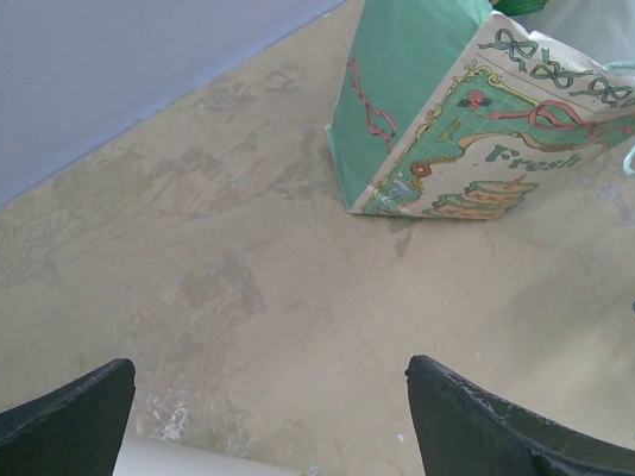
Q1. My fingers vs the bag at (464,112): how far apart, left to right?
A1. 13 centimetres to the right to line up with the bag at (464,112).

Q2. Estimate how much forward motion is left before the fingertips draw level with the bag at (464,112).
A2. 24 centimetres forward.

